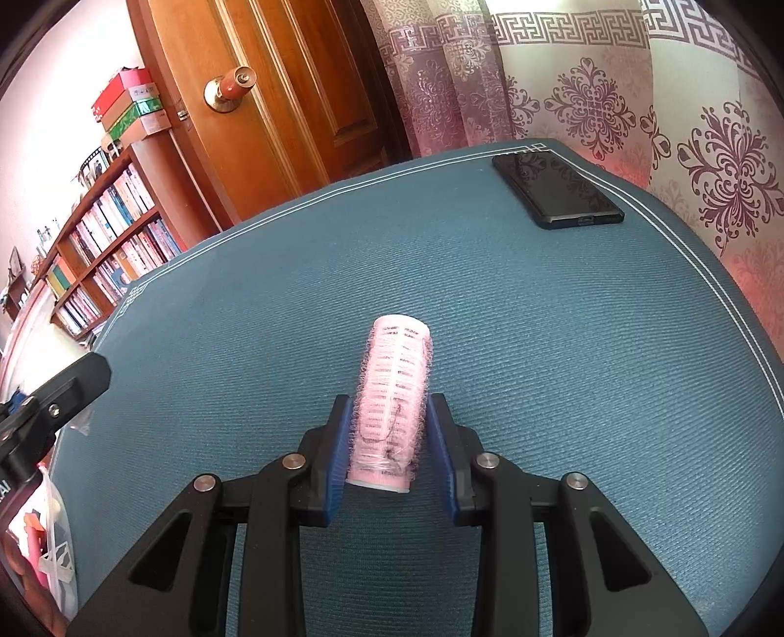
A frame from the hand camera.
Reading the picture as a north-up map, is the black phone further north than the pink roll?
yes

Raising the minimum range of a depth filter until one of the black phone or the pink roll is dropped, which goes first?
the pink roll

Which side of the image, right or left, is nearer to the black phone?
right

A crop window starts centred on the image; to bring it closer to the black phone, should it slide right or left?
right

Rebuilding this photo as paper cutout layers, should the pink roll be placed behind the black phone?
no

